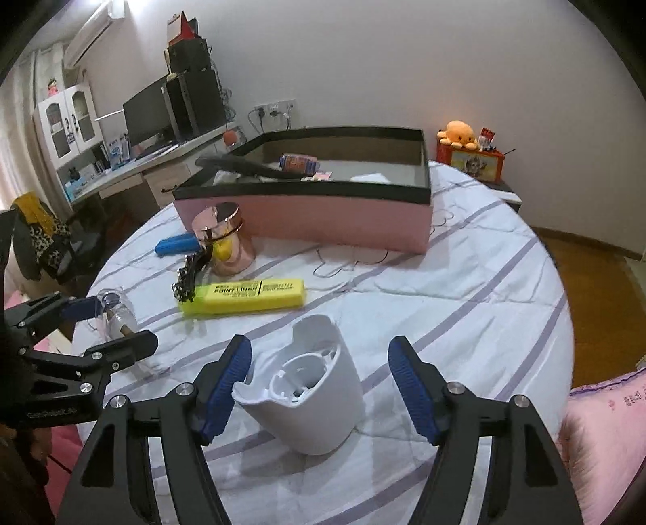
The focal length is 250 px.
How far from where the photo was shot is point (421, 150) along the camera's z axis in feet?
1.019

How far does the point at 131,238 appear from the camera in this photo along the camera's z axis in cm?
30.1

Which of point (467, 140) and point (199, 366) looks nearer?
point (199, 366)

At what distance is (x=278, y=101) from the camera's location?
1.069 meters

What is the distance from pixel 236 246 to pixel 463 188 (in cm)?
27.4

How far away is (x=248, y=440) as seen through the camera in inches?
4.09

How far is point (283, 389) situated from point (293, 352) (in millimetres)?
17

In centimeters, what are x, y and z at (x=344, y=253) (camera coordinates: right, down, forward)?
(2.2, -1.9, 20.4)

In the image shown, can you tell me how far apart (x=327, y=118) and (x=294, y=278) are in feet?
4.027

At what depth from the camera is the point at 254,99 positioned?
1.076 meters

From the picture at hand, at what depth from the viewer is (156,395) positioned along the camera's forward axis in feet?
0.406

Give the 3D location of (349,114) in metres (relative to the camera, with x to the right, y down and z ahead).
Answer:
(0.160, -0.822, 1.064)

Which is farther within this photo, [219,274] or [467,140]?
[467,140]

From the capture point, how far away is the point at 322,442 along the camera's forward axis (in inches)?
3.41

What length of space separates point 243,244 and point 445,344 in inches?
6.69

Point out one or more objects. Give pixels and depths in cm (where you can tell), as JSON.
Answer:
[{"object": "white plug adapter", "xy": [307, 388]}, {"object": "cloth", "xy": [464, 283], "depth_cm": 15.8}]

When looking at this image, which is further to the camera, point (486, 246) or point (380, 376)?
point (486, 246)

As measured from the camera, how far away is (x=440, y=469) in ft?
0.130
